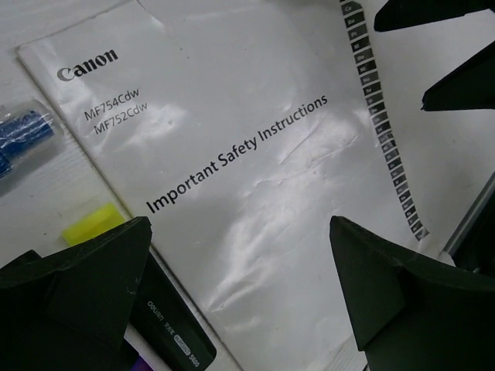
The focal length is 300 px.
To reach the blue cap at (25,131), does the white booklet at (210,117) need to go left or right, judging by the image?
Left
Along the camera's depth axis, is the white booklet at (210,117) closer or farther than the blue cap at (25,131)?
Farther
